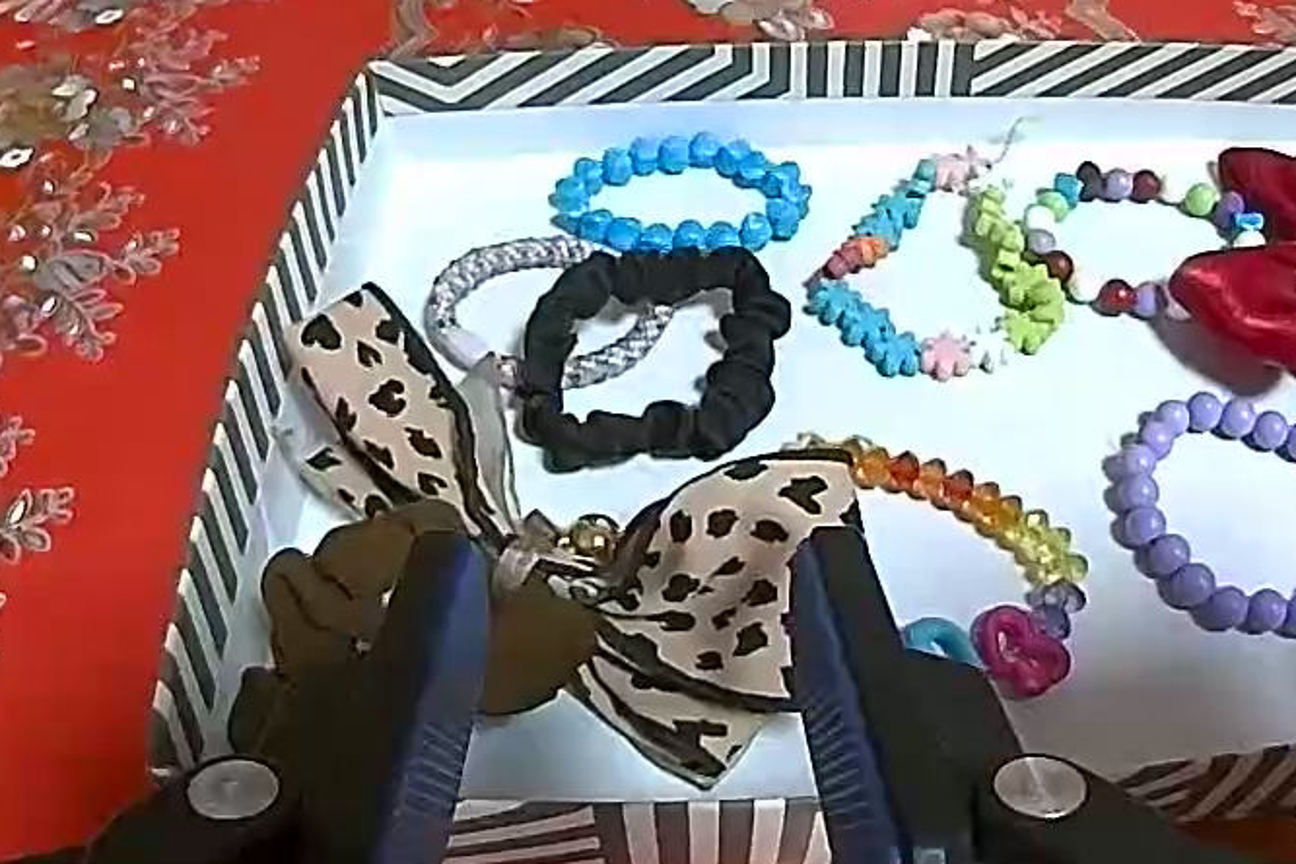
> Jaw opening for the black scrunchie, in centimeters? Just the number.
6.2
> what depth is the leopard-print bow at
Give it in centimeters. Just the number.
21.6
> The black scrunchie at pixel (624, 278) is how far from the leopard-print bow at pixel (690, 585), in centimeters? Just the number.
10.1
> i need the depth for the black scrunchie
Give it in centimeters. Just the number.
29.9
